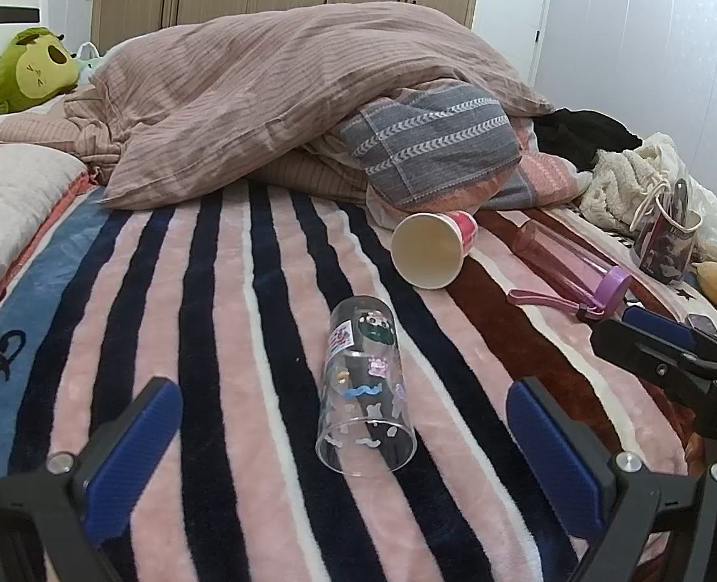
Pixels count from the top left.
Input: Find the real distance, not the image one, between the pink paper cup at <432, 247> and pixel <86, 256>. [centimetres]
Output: ~38.9 centimetres.
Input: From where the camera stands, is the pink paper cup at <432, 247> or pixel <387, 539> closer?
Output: Pixel <387, 539>.
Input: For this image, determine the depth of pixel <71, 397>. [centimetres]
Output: ~22.0 centimetres.
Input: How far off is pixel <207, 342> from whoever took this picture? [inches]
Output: ~11.9 inches.
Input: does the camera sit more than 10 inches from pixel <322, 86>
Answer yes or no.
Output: Yes.
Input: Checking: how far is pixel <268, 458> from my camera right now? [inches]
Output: ~9.1 inches.
